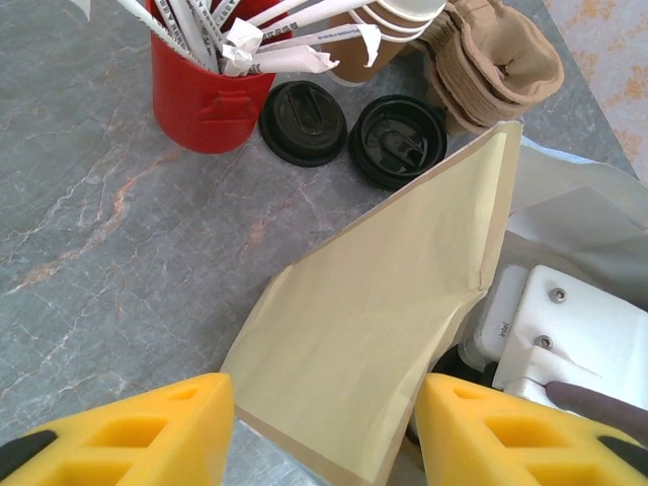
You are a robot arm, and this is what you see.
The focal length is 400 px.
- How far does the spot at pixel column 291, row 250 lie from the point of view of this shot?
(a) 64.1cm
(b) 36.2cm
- (b) 36.2cm
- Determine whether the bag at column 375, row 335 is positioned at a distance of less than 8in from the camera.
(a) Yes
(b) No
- (a) Yes
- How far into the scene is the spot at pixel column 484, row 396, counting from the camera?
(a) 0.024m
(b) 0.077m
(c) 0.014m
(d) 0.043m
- (b) 0.077m
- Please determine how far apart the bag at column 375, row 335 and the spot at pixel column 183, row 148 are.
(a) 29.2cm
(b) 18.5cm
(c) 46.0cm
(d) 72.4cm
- (a) 29.2cm
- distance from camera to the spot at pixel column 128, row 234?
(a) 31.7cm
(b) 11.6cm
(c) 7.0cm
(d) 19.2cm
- (a) 31.7cm
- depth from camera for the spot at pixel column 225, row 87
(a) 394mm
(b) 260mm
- (b) 260mm
